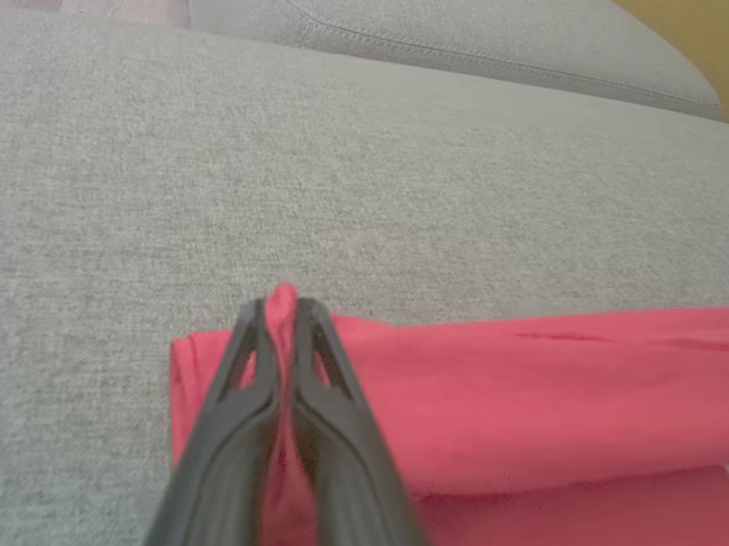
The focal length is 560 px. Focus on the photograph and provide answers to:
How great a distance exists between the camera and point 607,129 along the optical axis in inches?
13.27

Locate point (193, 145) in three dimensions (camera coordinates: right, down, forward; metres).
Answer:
(-0.061, -0.046, 0.193)

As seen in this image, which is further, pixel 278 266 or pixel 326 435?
pixel 278 266

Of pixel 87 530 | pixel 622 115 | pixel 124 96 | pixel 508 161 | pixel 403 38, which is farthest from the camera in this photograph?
pixel 403 38

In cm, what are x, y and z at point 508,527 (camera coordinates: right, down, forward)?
(3.0, 5.5, 12.6)

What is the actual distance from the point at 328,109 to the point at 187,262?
0.122 m

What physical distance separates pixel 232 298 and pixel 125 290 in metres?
0.028

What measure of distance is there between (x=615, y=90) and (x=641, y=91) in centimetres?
3.4

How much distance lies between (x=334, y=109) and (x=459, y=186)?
2.64 inches

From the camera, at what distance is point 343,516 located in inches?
2.58

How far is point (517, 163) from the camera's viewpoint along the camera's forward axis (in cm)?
25.7

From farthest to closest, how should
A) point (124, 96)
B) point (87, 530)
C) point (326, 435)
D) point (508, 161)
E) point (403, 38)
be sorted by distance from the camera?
point (403, 38) → point (508, 161) → point (124, 96) → point (87, 530) → point (326, 435)

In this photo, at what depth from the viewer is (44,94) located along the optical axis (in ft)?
0.632

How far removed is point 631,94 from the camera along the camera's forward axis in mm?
611

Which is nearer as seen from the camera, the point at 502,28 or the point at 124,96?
the point at 124,96

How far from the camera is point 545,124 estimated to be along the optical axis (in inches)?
12.33

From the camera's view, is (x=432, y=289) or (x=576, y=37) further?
(x=576, y=37)

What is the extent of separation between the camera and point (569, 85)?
58.3cm

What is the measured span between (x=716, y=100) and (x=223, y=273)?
2.362 ft

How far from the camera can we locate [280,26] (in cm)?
49.9

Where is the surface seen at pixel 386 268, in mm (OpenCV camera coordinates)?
(6, -1, 176)

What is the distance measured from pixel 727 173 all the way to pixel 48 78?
1.136 ft

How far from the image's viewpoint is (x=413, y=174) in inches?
8.76
